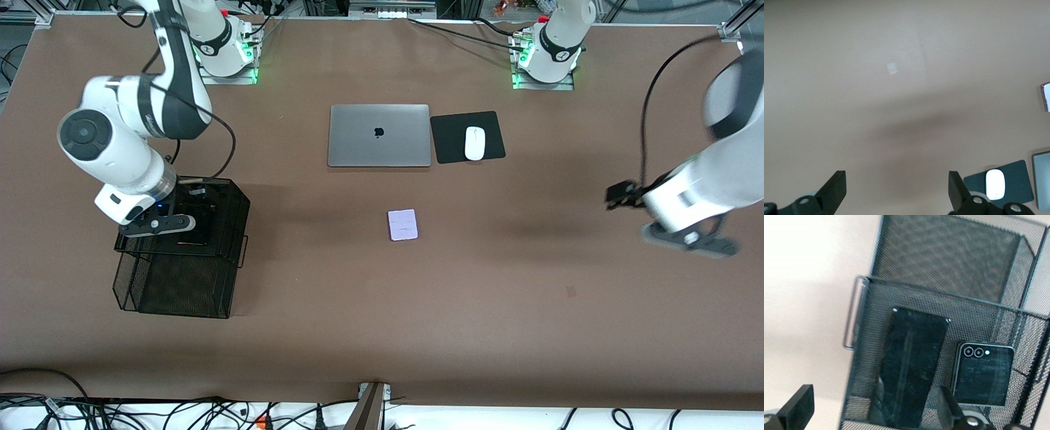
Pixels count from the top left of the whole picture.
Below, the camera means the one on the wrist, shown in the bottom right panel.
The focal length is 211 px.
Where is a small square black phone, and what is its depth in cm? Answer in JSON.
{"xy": [983, 373], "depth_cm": 25.7}
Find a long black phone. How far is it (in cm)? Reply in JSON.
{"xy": [908, 366], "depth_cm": 25.9}
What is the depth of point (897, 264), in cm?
37.2
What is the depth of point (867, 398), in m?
0.267
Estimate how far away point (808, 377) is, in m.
0.398
